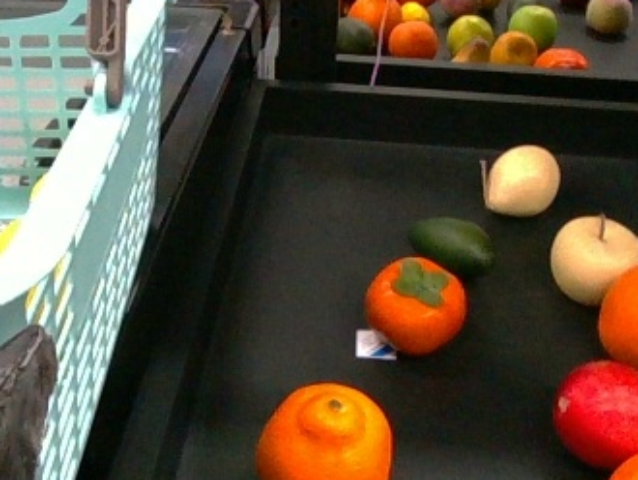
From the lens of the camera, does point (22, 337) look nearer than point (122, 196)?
Yes

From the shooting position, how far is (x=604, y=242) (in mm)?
728

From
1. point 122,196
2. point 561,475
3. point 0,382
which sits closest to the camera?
point 0,382

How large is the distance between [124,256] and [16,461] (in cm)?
35.5

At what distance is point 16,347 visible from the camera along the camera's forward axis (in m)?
0.091

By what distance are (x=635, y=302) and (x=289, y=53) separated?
0.548 m

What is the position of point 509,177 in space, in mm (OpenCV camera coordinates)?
(208, -70, 850)

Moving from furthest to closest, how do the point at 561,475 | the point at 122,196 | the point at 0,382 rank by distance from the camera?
the point at 561,475, the point at 122,196, the point at 0,382

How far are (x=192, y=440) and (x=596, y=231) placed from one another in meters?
0.421

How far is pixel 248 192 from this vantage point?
871 millimetres

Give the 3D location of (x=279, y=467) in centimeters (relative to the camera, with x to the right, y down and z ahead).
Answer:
(-2.6, 14.7, 51.0)

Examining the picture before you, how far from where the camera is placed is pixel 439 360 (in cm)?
67.6

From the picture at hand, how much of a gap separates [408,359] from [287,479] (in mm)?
204

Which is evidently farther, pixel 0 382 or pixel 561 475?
pixel 561 475

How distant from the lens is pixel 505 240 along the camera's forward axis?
829mm

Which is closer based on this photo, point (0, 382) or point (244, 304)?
point (0, 382)

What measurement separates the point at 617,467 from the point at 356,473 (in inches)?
7.87

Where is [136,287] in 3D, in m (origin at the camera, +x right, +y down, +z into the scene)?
(-0.119, 0.030, 0.501)

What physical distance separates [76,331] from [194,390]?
313 millimetres

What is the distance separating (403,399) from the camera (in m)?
0.638

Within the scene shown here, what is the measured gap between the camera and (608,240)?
2.393ft

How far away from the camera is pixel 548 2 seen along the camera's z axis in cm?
153.3

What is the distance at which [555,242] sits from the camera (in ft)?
2.501
